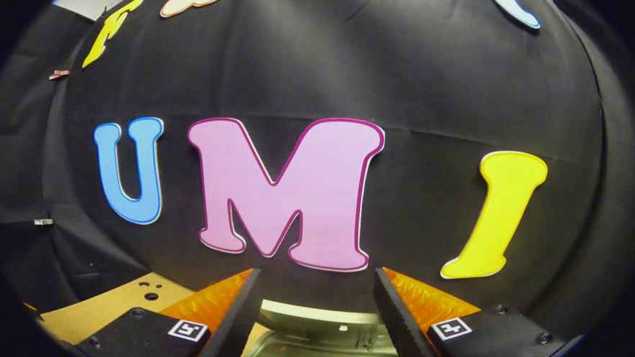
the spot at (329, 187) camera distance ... 34 cm
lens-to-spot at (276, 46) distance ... 32 cm
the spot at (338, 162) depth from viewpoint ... 33 cm
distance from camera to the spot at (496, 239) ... 31 cm
